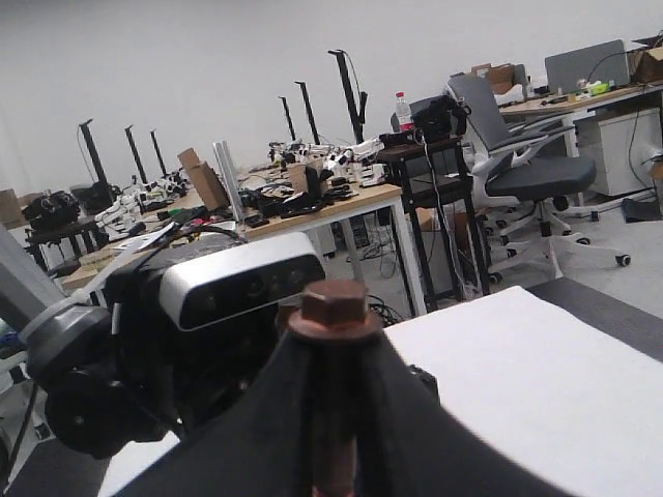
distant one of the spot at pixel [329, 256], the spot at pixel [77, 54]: The spot at pixel [77, 54].
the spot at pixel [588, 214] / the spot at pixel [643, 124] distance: 0.71 metres.
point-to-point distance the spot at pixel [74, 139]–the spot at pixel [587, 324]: 4.74 metres.
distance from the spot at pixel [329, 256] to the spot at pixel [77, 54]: 2.83 metres.
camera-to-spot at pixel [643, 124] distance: 3.42 metres.
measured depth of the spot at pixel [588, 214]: 3.39 metres.
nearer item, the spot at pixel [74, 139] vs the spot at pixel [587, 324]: The spot at pixel [587, 324].
